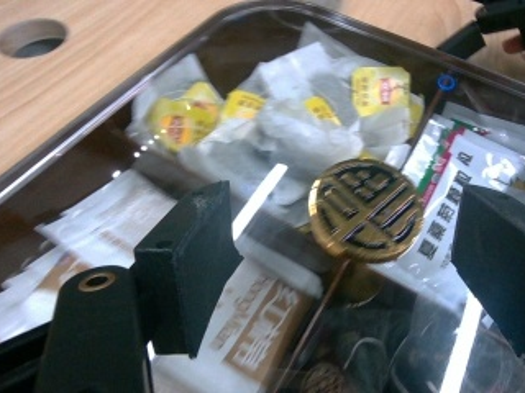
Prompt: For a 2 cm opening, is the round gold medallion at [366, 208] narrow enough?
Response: No

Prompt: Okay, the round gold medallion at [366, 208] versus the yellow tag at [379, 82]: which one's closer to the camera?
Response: round gold medallion

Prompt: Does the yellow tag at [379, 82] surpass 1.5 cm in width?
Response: Yes

